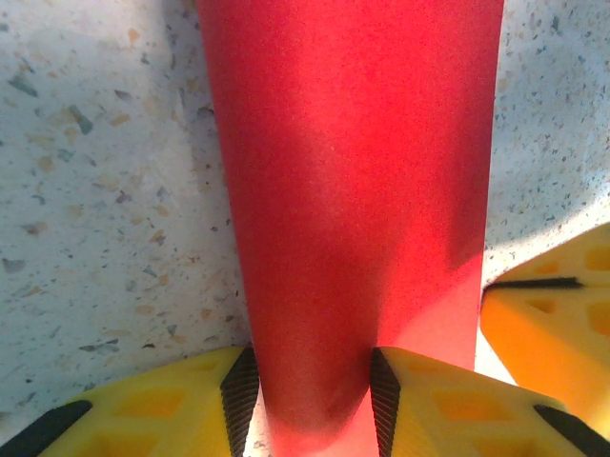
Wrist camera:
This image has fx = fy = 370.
Say whether the spot at pixel (588, 162) is located less than 62mm from the camera that shot this. Return a boolean.
False
Say whether the spot at pixel (40, 166) is located less than 98mm from the camera that shot this. Return a boolean.
True
Say whether the spot at pixel (154, 246) is located less than 48mm from the camera that shot this. Return a boolean.
False
Say whether the spot at pixel (335, 130) is located less than 100mm from the camera that shot this. Return a boolean.
True
Say whether the spot at pixel (129, 63) is located less than 37mm from the camera that shot this. Return a boolean.
False
Say whether the spot at pixel (212, 275) is located less than 100mm from the camera that shot this. Return a boolean.
True
Estimate how far the spot at pixel (212, 275) lies from the spot at pixel (335, 130) in the physical scene. Measure in mm. Leave out the unit.
40
